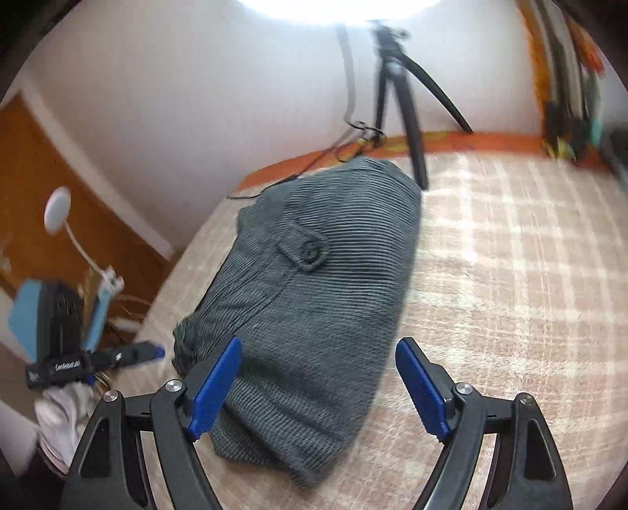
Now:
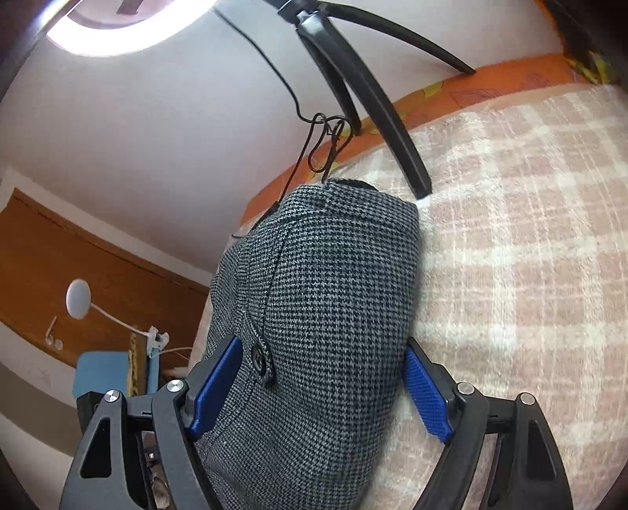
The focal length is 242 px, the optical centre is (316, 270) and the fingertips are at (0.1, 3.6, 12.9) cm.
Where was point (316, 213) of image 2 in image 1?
[378, 172]
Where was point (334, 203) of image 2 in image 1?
[388, 170]
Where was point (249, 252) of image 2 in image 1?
[311, 186]
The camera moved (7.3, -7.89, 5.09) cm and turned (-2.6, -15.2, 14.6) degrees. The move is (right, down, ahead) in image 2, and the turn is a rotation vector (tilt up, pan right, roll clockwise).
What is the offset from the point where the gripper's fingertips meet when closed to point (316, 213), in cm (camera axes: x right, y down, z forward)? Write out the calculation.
Match in image 1: (378, 172)
Lens distortion: small
With the camera's turn undone = (378, 172) rotated by (2.6, 15.2, -14.6) degrees = (422, 126)
Shift in x = 422 - 316 = 106 px
Pixels from centre = 422 - 316 = 106 px
Depth = (focal length · move right - pixels from centre · move ahead) / shift = (242 · 7.3 - 106 · 5.09) / 106 = (1766.6 - 539.54) / 106 = 1227.06 / 106 = 11.6 cm
Right of the camera = (x - centre x) · depth / focal length = (316 - 316) · 11.6 / 242 = 0.0 cm
Down from the camera = (y - centre y) · depth / focal length = (213 - 270) · 11.6 / 242 = -2.7 cm
Offset = (right, down, depth) - fingertips = (0.0, -2.7, 11.6) - (0.1, 3.6, 12.9) = (-0.1, -6.3, -1.3) cm
Between the fingers? no
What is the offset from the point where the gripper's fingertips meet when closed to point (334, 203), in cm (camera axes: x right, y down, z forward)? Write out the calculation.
Match in image 1: (388, 170)
Lens distortion: small
With the camera's turn undone = (388, 170) rotated by (2.6, 15.2, -14.6) degrees = (433, 119)
Shift in x = 433 - 334 = 99 px
Pixels from centre = 433 - 316 = 117 px
Depth = (focal length · move right - pixels from centre · move ahead) / shift = (242 · 7.3 - 117 · 5.09) / 99 = (1766.6 - 595.53) / 99 = 1171.07 / 99 = 11.8 cm
Right of the camera = (x - centre x) · depth / focal length = (334 - 316) · 11.8 / 242 = 0.9 cm
Down from the camera = (y - centre y) · depth / focal length = (203 - 270) · 11.8 / 242 = -3.3 cm
Offset = (right, down, depth) - fingertips = (0.9, -3.3, 11.8) - (0.1, 3.6, 12.9) = (0.8, -6.9, -1.1) cm
Between the fingers? no
